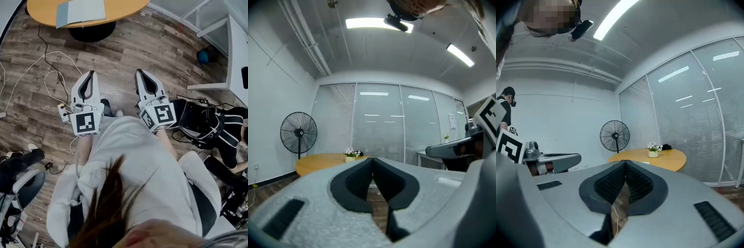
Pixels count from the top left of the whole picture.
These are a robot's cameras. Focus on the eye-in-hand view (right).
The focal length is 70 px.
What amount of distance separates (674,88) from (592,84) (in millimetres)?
2158

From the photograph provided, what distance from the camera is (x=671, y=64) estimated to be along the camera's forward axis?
0.965 m

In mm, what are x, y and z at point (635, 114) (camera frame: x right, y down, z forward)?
(367, -241, 1729)

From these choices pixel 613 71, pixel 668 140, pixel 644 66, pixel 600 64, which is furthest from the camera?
pixel 613 71

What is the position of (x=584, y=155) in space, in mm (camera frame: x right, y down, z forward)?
(-867, 761, 1612)

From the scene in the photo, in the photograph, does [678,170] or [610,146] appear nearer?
[678,170]

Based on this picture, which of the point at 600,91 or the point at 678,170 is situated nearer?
the point at 678,170

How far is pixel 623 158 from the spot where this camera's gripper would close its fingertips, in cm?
91.6

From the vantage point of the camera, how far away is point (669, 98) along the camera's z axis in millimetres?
1082

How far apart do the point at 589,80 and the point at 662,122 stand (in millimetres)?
2309

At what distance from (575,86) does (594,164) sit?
7.045ft

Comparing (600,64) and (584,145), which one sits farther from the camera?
(600,64)

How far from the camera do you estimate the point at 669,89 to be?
1.065 metres

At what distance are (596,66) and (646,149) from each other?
275.0cm

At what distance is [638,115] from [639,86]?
0.710 meters

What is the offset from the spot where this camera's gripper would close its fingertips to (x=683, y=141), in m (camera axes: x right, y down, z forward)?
(1.000, 0.225, 0.806)

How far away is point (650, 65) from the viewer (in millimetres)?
1309

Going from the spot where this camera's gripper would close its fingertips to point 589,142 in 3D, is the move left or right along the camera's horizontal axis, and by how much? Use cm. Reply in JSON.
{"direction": "left", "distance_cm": 76.9}

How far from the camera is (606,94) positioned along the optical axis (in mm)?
2225

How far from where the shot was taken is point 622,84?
2100mm

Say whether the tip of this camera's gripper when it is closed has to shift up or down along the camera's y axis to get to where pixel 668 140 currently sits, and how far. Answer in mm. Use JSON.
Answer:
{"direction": "down", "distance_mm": 245}

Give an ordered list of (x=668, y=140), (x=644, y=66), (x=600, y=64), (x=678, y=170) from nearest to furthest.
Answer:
1. (x=678, y=170)
2. (x=668, y=140)
3. (x=644, y=66)
4. (x=600, y=64)

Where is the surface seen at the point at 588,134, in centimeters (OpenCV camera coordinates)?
(-79.5, 27.1, 175.9)

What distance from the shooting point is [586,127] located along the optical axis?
176.6 centimetres

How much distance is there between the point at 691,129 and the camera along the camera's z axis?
0.821m

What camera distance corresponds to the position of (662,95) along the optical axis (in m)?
1.178

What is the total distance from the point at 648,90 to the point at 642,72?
543 mm
